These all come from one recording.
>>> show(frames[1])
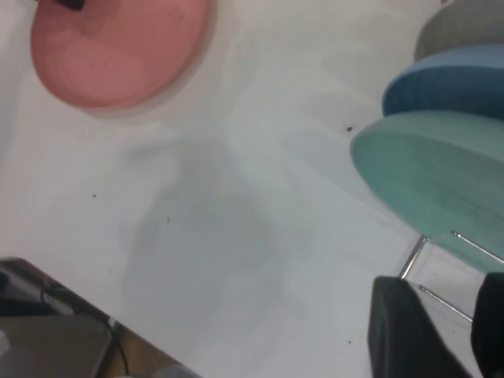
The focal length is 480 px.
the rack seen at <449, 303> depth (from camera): 35.5 centimetres
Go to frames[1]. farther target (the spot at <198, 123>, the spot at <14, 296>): the spot at <14, 296>
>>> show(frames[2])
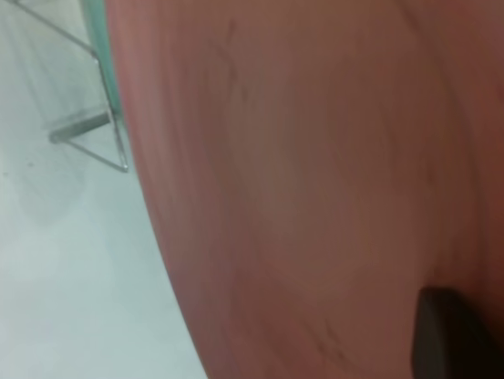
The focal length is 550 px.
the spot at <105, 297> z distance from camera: 40.7 centimetres
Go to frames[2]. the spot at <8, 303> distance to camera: 36.2 centimetres
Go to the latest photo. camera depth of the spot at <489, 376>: 9.0 centimetres
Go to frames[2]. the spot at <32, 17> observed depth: 31.4 centimetres
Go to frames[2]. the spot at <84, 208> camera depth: 37.2 centimetres
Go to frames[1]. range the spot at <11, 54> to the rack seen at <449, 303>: 52.0 centimetres
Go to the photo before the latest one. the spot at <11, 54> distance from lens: 55.3 centimetres
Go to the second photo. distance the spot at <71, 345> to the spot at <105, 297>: 4.1 centimetres
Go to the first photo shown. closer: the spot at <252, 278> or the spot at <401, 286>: the spot at <401, 286>
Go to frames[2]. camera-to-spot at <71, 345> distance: 40.3 centimetres
